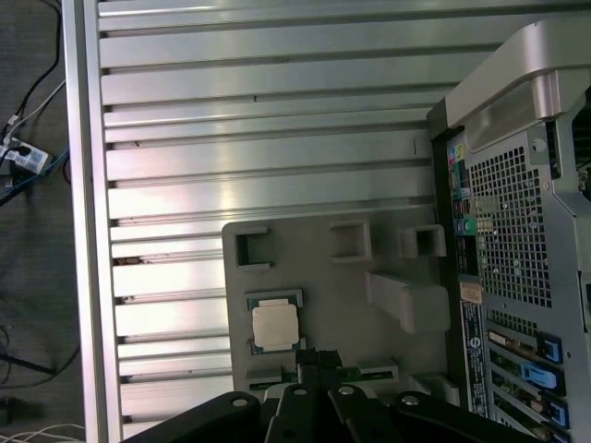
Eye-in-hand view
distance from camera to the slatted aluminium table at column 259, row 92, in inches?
15.0 inches
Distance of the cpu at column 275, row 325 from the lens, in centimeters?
35.0 centimeters
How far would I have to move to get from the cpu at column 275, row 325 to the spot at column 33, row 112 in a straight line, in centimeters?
129.2 centimeters
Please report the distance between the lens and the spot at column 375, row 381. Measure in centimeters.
34.1 centimeters
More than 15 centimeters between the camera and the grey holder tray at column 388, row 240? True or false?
True
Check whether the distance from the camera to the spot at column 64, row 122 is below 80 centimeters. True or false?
False
